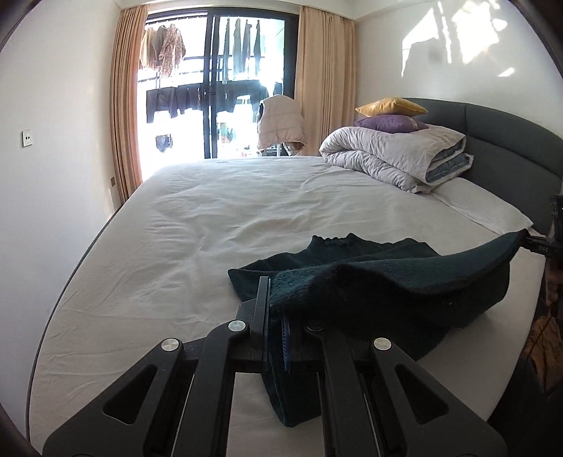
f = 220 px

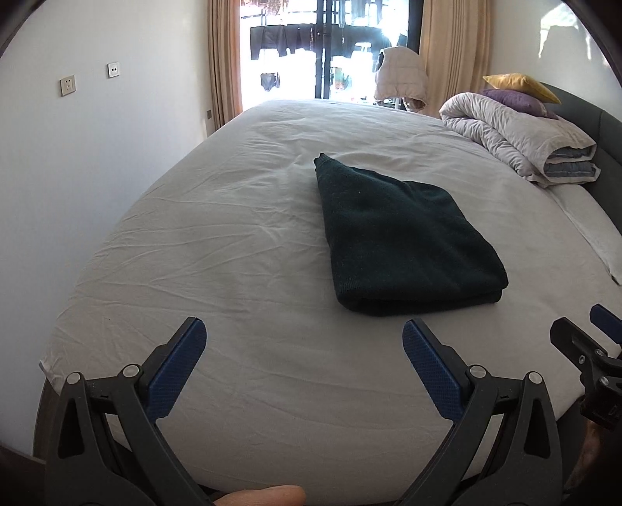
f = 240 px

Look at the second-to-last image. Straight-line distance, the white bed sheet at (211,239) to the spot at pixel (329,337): 45.4 cm.
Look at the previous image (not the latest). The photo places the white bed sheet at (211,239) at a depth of 49.1 cm.
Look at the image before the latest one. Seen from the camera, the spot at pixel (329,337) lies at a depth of 7.1 cm.
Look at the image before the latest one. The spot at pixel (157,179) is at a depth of 95.3 cm.
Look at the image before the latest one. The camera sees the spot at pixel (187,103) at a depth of 289.9 cm.
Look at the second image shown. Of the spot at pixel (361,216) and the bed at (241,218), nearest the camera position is the spot at pixel (361,216).
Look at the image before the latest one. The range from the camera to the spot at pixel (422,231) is 58.3 cm.
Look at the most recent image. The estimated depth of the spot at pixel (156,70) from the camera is 100.8 cm.
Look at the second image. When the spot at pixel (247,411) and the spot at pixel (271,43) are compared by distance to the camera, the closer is the spot at pixel (247,411).
